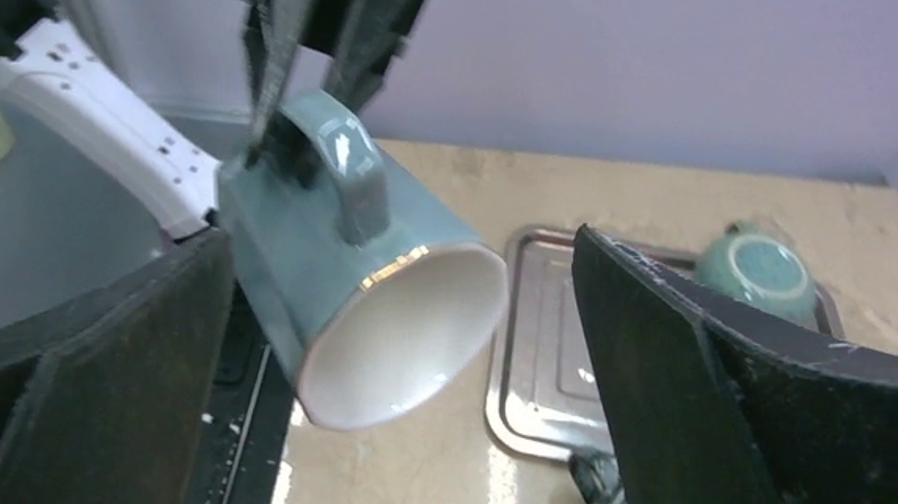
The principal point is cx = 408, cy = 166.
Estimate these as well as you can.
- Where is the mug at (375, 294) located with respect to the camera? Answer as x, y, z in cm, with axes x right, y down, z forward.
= (-0.9, 3.8, 18.2)
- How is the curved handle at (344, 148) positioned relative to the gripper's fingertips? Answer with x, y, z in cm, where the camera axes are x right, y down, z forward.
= (-1.6, -2.3, 2.1)
